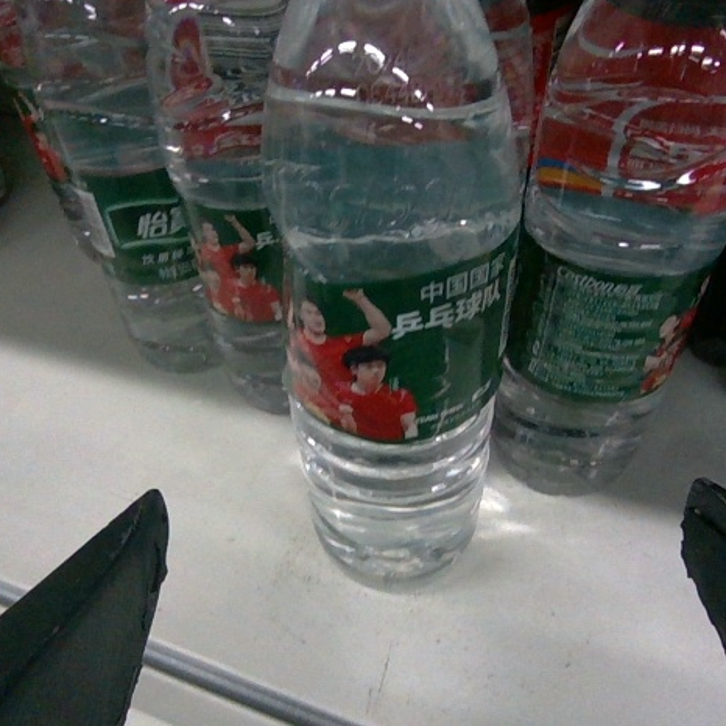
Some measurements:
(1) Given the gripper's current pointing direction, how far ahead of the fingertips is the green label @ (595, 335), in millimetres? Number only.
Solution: 96
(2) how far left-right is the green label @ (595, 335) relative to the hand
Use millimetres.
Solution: right by 61
